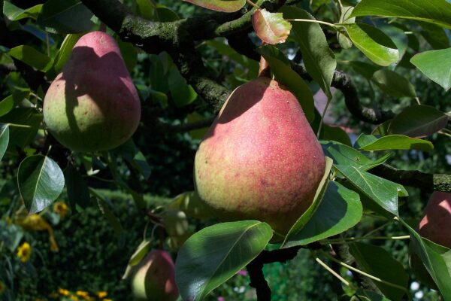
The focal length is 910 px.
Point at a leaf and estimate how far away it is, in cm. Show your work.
Position in the image: (313, 47)
Opposite edges: (294, 7), (331, 96)
Apparent size = √((331 - 294)² + (96 - 7)²) = 96 px
Actual size ≈ 6.2 cm
Distance from the camera = focal length · actual size / apparent size = 910 · 6.2 / 96 = 58.8 cm
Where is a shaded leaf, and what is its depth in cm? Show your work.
Position in the image: (39, 182)
Opposite edges: (37, 211), (40, 155)
Apparent size = √((40 - 37)² + (211 - 155)²) = 56 px
Actual size ≈ 4.6 cm
Distance from the camera = focal length · actual size / apparent size = 910 · 4.6 / 56 = 74.8 cm
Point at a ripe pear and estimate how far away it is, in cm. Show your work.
Position in the image: (260, 158)
Opposite edges: (255, 218), (264, 77)
Apparent size = √((264 - 255)² + (218 - 77)²) = 141 px
Actual size ≈ 8.3 cm
Distance from the camera = focal length · actual size / apparent size = 910 · 8.3 / 141 = 53.6 cm
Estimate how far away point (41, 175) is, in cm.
75.4
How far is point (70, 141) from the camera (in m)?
0.686
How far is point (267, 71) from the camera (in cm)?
59.0
